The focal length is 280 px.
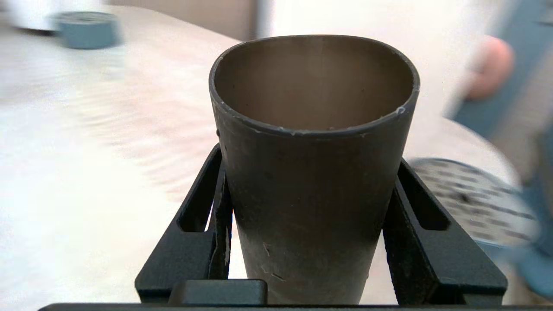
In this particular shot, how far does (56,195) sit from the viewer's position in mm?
316

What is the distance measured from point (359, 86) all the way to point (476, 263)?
0.072 m

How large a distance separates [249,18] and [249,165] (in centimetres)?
161.2

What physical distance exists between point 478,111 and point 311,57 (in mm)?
1239

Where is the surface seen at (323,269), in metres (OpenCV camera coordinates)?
(0.015, 0.037, 0.093)

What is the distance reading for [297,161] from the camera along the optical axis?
2.70 inches

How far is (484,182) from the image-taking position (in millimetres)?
323

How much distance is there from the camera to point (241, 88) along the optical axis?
0.110 m

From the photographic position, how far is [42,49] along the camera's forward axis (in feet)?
2.134

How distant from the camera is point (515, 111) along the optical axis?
1.035 meters

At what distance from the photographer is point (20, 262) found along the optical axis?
0.250 m

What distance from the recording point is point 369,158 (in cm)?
7.0

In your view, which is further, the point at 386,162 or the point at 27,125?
the point at 27,125

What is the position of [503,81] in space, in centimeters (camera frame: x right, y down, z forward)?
(80.4, -27.2, 99.9)

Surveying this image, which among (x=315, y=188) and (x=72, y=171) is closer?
(x=315, y=188)

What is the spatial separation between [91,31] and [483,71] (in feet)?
3.942

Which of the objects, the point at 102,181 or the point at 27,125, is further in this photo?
the point at 27,125

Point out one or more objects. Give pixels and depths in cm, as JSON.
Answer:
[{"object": "cup", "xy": [313, 173], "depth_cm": 7.0}]
